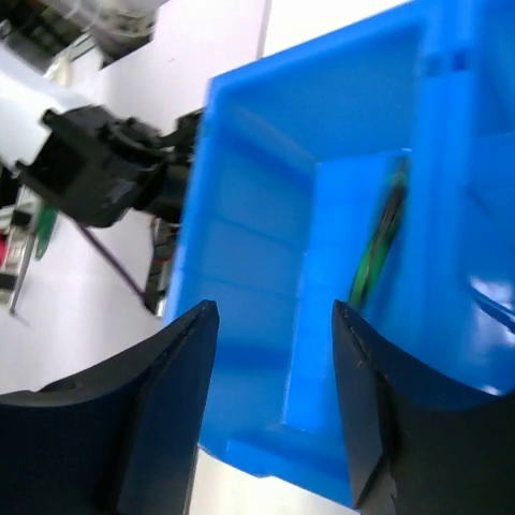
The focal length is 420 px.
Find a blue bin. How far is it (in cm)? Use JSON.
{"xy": [307, 126], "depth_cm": 27.8}
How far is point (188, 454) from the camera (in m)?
0.11
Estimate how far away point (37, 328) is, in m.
0.60
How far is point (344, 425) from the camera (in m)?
0.12
